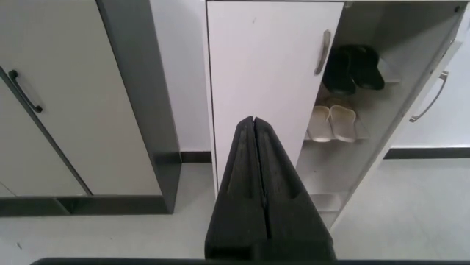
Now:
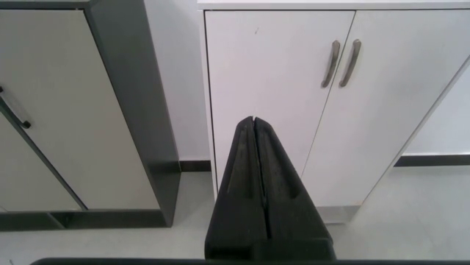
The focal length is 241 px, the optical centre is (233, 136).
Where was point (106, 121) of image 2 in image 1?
[113, 106]
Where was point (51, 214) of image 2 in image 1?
[58, 200]
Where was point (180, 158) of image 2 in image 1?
[181, 149]
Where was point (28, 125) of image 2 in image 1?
[40, 109]
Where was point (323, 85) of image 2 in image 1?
[316, 73]
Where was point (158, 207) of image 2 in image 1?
[160, 193]
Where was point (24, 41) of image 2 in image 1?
[41, 29]
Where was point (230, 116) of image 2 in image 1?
[230, 103]
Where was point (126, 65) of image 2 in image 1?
[132, 54]
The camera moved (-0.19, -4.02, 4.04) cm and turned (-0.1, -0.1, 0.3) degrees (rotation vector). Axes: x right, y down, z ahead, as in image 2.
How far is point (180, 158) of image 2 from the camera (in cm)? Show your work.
Same point in image 1: (181, 149)
Lens distortion: small
Corrected for the turn = (181, 149) rotated by (0.1, 0.1, -0.3) degrees = (182, 149)
Disparity in y = 149 - 158 = -9 px, too small to triangulate
Depth by eye: about 114.4 cm
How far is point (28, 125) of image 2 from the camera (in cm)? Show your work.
Same point in image 1: (40, 109)
Lens distortion: small
Corrected for the turn = (40, 109) rotated by (0.1, 0.1, -0.3) degrees = (41, 110)
Disparity in y = 110 - 125 = -15 px
Pixels from centre = 110 - 136 = -26 px
Depth = (focal length * move down - pixels from centre * move ahead) / disparity = (241 * (-4.02) - (-26) * 4.04) / (-15) = (-968.82 - (-105.04)) / (-15) = -863.78 / (-15) = 57.6 cm
